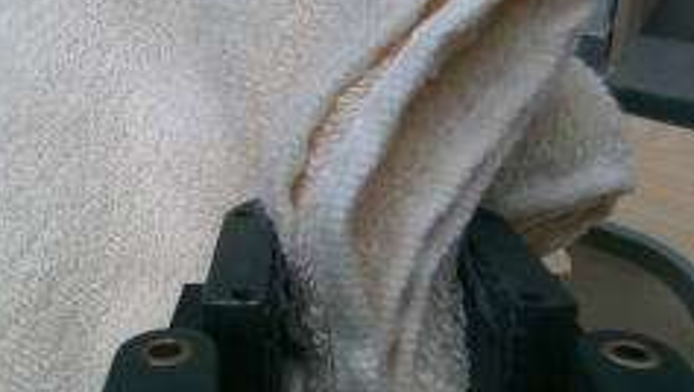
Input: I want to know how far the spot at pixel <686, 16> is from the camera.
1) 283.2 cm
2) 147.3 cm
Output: 2)
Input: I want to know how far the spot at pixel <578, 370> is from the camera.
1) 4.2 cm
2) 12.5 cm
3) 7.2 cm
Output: 3)
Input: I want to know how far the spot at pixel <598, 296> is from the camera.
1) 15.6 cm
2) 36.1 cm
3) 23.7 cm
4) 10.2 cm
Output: 3)
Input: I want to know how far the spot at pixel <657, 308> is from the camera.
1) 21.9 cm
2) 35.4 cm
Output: 1)
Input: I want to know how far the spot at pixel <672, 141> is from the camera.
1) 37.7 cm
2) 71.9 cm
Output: 1)
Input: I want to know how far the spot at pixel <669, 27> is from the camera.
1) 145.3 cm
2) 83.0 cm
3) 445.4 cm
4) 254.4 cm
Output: 1)
